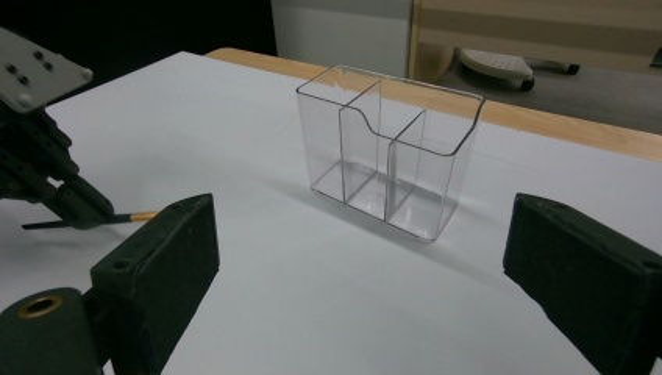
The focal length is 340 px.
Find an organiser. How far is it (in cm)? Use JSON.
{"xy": [386, 147], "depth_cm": 23.4}
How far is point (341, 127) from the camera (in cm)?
25.0
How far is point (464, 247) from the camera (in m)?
0.261
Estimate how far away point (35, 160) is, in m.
0.248
